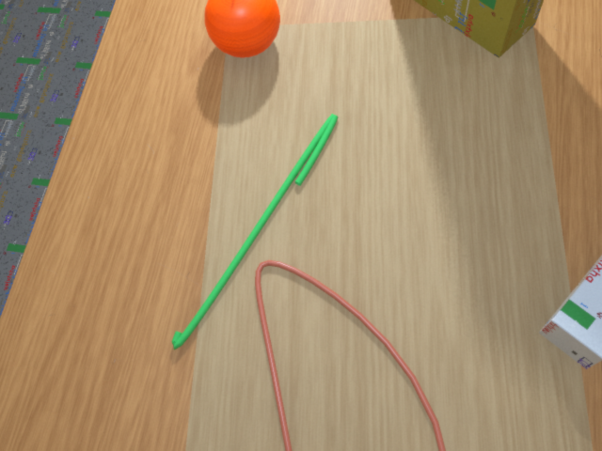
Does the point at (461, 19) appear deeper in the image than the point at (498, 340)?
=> Yes
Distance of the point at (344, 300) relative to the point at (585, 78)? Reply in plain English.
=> It's about 322 millimeters.
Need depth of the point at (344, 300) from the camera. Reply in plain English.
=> The depth is 536 millimeters.
